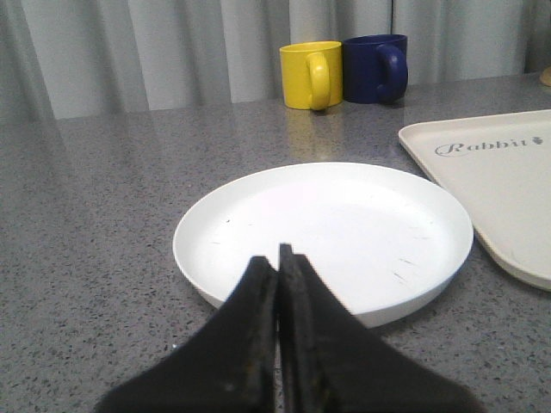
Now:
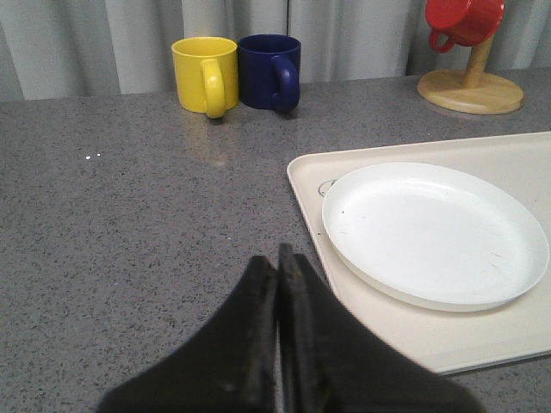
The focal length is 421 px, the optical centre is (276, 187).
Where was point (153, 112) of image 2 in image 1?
[260, 111]
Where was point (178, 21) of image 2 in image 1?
[285, 33]
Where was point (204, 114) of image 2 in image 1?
[309, 109]
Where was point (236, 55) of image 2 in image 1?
[340, 53]
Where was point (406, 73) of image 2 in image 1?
[525, 71]
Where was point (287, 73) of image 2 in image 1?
[394, 59]
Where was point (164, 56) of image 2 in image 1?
[271, 67]
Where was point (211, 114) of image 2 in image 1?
[316, 104]
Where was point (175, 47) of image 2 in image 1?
[282, 49]
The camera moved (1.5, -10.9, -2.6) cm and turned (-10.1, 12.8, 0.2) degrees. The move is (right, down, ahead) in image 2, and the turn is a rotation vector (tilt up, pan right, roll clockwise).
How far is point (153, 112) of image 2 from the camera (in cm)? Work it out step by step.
Same point in image 1: (260, 111)
Lens distortion: small
With the camera's turn undone = (260, 111) rotated by (10.1, -12.8, -0.2) degrees = (159, 27)
Shift in y = 27 - 112 = -85 px
Pixels from centre = 27 - 187 = -160 px
Depth = (focal length * move down - pixels from centre * move ahead) / shift = (421 * (-10.9) - (-160) * (-2.6)) / (-85) = (-4588.9 - 416) / (-85) = -5004.9 / (-85) = 58.9 cm
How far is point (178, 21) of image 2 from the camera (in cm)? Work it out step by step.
Same point in image 1: (285, 33)
Lens distortion: small
With the camera's turn undone = (285, 33) rotated by (10.1, -12.8, -0.2) degrees = (185, -63)
Shift in y = -63 - 21 = -84 px
Pixels from centre = -63 - 187 = -250 px
Depth = (focal length * move down - pixels from centre * move ahead) / shift = (421 * (-10.9) - (-250) * (-2.6)) / (-84) = (-4588.9 - 650) / (-84) = -5238.9 / (-84) = 62.4 cm
